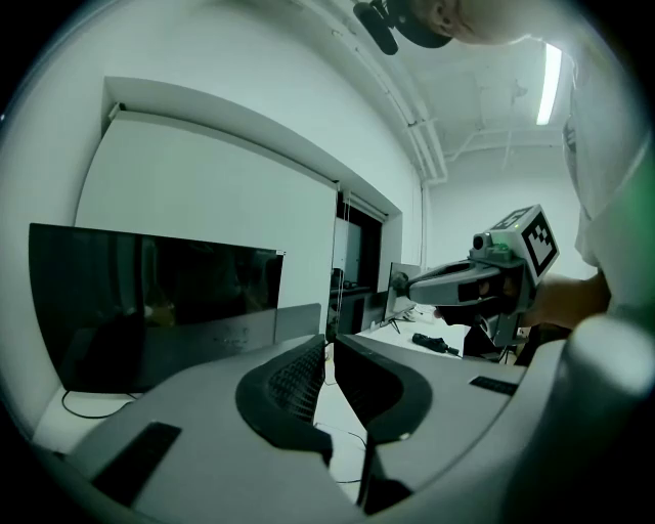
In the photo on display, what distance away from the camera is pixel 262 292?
384 mm

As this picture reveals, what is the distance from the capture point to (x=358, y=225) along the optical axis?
5.627ft

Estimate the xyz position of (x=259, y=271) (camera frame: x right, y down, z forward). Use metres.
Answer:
(-0.177, 0.026, 0.371)

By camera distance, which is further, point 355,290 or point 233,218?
point 355,290

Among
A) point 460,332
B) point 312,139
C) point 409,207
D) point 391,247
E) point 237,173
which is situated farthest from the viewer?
point 409,207

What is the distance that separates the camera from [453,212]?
2.28 meters

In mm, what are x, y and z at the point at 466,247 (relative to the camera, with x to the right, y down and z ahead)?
(2343, -247, 2137)

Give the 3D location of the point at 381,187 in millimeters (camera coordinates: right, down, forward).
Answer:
(449, -640, 1228)

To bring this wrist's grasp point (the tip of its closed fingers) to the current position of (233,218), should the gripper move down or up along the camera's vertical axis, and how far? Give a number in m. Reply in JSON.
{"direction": "up", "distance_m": 0.240}

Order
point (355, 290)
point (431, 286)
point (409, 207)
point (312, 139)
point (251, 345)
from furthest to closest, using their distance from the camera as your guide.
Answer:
1. point (409, 207)
2. point (355, 290)
3. point (312, 139)
4. point (251, 345)
5. point (431, 286)

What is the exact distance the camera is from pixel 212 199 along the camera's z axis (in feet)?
1.71

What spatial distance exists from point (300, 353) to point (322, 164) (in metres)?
1.02

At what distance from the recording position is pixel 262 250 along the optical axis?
0.37 m

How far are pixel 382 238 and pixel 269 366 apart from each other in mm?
1846

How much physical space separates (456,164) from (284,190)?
11.169 ft

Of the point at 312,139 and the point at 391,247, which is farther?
the point at 391,247

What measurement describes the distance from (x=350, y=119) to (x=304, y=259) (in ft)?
3.66

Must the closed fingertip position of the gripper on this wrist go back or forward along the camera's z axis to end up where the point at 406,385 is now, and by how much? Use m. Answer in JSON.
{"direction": "back", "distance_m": 0.060}

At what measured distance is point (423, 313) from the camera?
1.36 m

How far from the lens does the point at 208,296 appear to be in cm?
28.5

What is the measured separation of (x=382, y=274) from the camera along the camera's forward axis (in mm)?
1722

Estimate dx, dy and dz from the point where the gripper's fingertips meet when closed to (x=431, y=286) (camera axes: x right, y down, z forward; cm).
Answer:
(10.1, -2.7, 3.7)

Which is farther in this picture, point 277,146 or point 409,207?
point 409,207

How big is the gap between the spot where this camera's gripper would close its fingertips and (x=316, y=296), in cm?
87.9

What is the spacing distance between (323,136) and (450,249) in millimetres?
2728

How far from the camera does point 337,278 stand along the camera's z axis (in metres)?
1.47

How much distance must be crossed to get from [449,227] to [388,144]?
1.90 m
